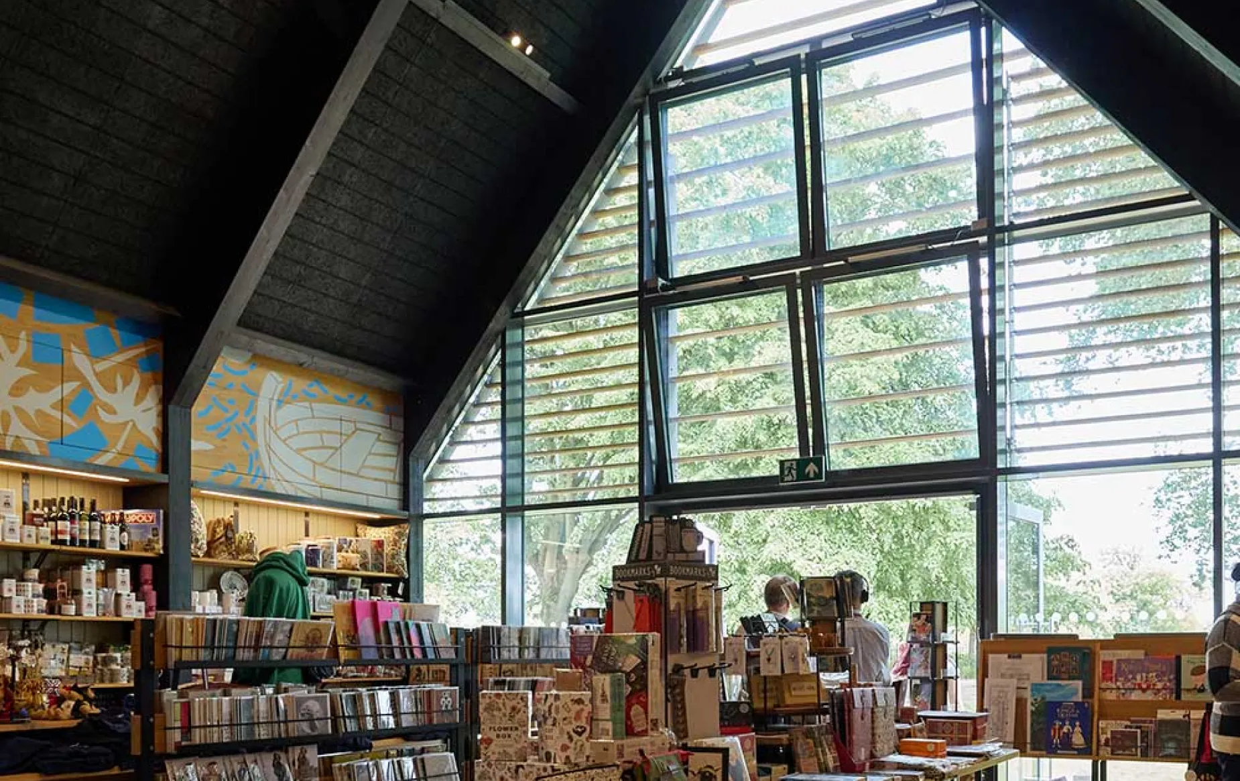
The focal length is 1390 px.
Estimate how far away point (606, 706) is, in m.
4.62
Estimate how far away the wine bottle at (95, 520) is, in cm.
880.5
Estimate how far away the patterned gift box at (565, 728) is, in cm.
460.5
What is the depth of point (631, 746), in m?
4.57
